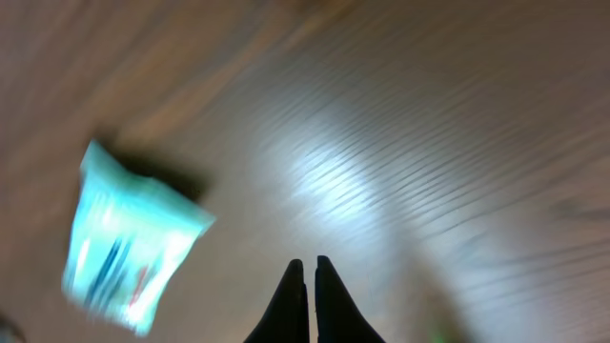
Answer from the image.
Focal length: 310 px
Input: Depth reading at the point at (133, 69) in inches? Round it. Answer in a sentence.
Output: The z-distance from the camera to the point at (133, 69) is 7 inches.
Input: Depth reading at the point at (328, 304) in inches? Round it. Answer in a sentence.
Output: The z-distance from the camera to the point at (328, 304) is 3 inches.
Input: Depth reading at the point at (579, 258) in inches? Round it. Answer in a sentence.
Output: The z-distance from the camera to the point at (579, 258) is 9 inches.
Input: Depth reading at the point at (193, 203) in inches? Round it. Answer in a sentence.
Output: The z-distance from the camera to the point at (193, 203) is 8 inches.
